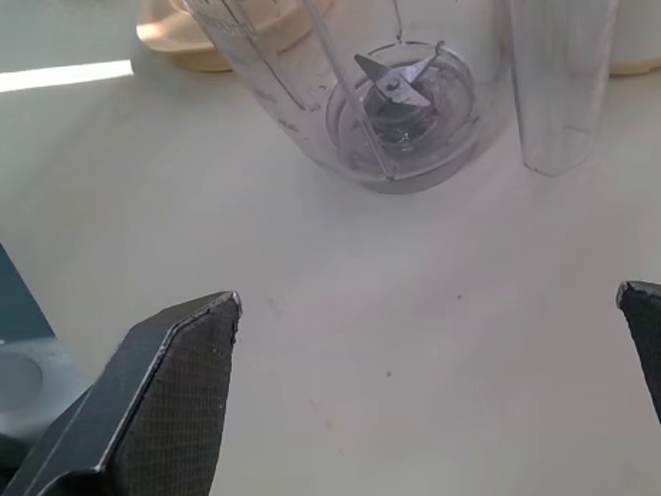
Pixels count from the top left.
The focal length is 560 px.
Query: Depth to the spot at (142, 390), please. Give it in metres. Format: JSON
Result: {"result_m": 0.066}
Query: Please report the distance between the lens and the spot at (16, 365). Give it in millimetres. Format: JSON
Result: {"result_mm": 410}
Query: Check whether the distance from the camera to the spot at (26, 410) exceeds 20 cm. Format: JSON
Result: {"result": true}
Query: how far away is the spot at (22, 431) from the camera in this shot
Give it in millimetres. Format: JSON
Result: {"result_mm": 392}
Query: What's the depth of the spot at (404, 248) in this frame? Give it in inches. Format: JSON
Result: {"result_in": 10.0}
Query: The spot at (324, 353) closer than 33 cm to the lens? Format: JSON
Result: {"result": true}
